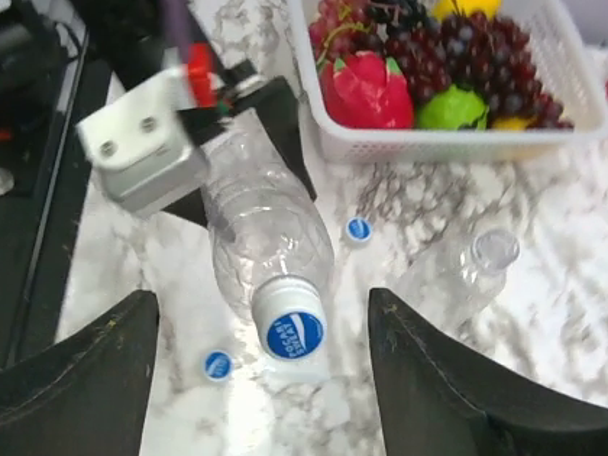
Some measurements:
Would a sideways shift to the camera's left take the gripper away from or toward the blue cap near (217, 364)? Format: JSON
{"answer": "toward"}
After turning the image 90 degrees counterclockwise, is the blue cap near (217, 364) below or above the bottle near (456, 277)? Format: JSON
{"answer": "below"}
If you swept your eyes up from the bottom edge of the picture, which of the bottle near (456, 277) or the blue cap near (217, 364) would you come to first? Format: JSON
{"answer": "the blue cap"}
